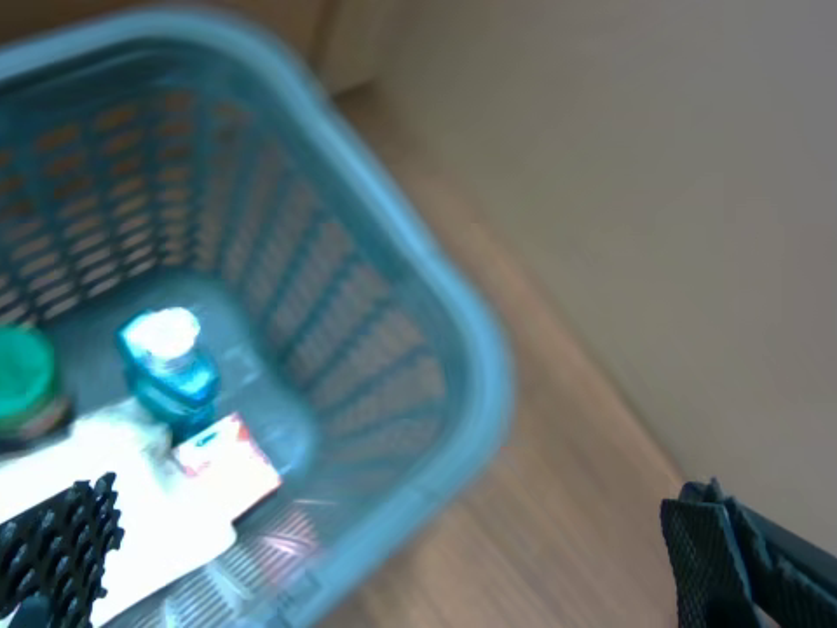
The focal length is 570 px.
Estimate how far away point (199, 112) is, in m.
0.36
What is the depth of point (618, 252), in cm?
59.2
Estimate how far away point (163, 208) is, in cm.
43.8
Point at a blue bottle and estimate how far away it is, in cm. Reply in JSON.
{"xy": [170, 365], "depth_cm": 36.8}
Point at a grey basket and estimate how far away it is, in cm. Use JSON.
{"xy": [119, 168], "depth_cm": 37.4}
